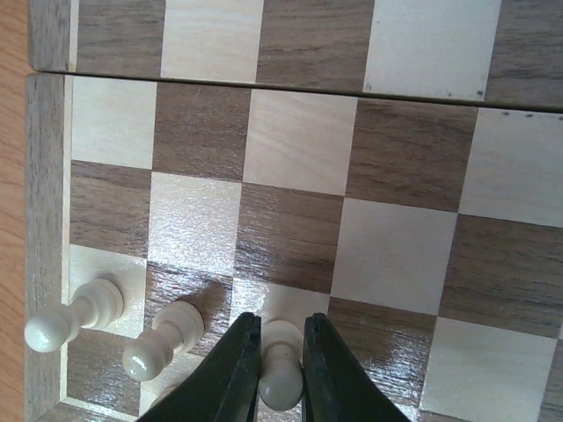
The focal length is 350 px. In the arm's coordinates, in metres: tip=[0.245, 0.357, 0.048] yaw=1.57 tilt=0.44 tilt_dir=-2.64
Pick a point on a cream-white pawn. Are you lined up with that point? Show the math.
Cream-white pawn: at (281, 379)
Spot straight below the gripper: (286, 326)
Gap right in the image ≈ 0.003 m
Gap up in the image ≈ -0.006 m
Image right, in the arm's axes = (cos(yaw), sin(yaw)) = (cos(1.57), sin(1.57)) = (0.001, 1.000)
Image up, in the arm's axes = (-sin(yaw), cos(yaw)) = (-1.000, 0.001)
Move = gap right × image right + gap up × image up = 0.003 × (0.001, 1.000) + (-0.006) × (-1.000, 0.001) = (0.006, 0.003) m
Target = tip + move = (0.245, 0.357) + (0.006, 0.003) = (0.251, 0.360) m
Distance to move = √(0.006² + 0.003²) = 0.007 m
Lined up (within 0.02 m)? 0.007 < 0.02, so yes
